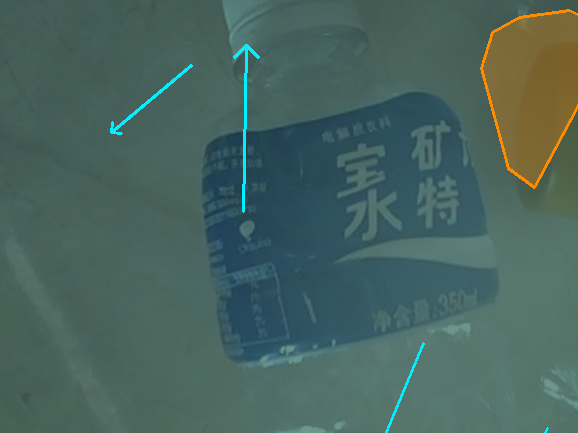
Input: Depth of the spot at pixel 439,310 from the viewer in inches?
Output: I'd say 5.3 in.
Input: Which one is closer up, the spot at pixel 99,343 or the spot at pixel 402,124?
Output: The spot at pixel 402,124, it seems.
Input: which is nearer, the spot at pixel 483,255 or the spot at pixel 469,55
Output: The nearer one is the spot at pixel 483,255.
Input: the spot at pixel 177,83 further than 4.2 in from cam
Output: Yes.
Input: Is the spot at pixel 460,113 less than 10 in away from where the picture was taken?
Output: Yes.
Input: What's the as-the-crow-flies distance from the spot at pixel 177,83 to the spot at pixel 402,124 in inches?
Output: Just about 3.1 in.
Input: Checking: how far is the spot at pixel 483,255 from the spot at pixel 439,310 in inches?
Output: About 0.7 in.
